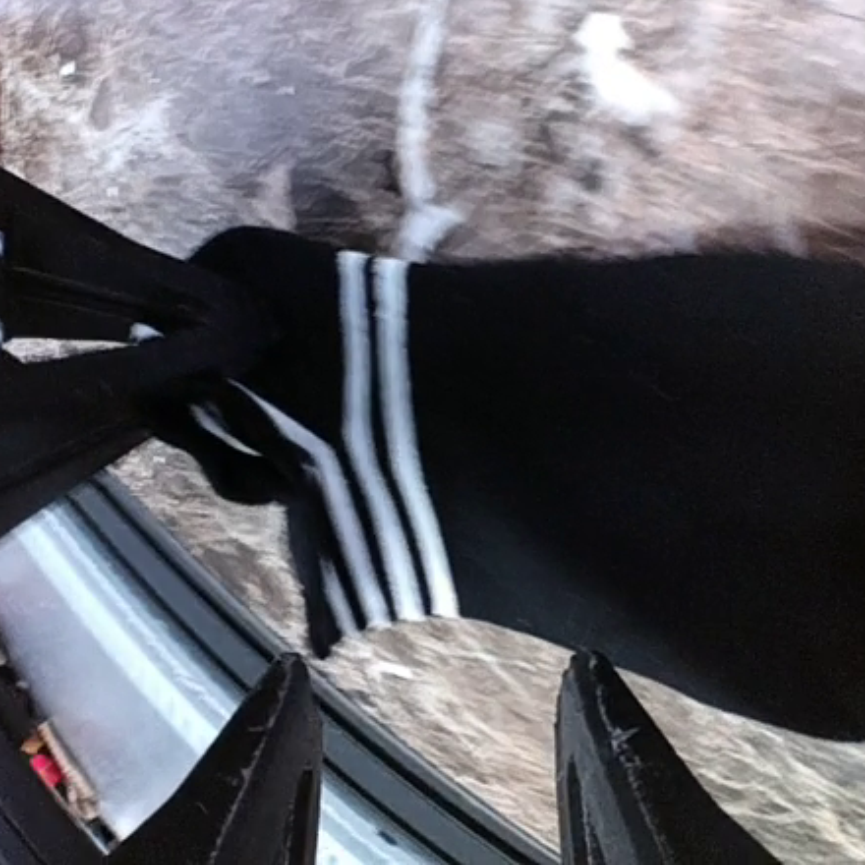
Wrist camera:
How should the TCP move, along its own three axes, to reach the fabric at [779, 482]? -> The gripper should go 5 centimetres right, 4 centimetres up and 1 centimetre forward.
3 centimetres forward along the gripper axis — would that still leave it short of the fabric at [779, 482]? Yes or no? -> No
